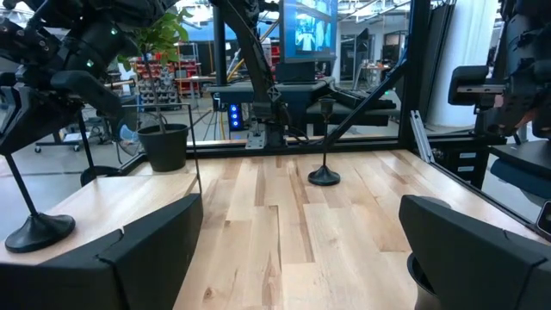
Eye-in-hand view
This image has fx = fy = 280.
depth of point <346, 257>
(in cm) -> 34.2 centimetres
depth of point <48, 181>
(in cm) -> 215.4 centimetres
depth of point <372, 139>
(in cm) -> 73.5 centimetres
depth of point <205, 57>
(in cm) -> 317.4 centimetres
